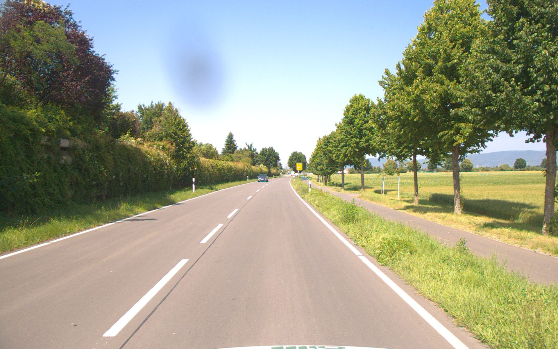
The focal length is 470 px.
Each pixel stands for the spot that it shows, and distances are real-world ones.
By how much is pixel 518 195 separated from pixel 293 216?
27.1 meters

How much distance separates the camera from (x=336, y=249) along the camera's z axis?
9.87 meters

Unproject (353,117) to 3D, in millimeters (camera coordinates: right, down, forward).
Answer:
(8240, -6021, 55216)

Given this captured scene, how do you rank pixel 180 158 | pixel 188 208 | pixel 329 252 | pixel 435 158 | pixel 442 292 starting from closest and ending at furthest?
pixel 442 292
pixel 329 252
pixel 188 208
pixel 435 158
pixel 180 158

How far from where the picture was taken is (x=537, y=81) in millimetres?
15032

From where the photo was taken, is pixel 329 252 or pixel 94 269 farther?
pixel 329 252

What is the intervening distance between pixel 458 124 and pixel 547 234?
802cm

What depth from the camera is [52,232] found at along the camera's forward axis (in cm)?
1103

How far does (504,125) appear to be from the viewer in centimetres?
1632

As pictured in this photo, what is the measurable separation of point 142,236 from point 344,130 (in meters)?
44.9

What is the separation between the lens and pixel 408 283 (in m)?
6.80

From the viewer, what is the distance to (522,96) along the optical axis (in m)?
15.1

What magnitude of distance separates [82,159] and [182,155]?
20.7 metres

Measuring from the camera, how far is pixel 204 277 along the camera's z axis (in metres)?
6.95

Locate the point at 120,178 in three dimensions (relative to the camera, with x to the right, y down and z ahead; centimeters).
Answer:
(-757, 28, 2175)

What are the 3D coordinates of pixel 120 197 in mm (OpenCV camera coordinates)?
(-7869, 1190, 22672)

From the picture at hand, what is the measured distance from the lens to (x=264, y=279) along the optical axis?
6.79 m

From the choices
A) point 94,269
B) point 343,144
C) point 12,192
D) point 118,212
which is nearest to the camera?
point 94,269

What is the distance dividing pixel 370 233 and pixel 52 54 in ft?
42.1

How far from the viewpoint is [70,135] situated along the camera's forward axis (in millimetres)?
17615

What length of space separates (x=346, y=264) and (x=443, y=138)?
17.8 meters

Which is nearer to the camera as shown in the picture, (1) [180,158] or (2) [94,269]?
(2) [94,269]
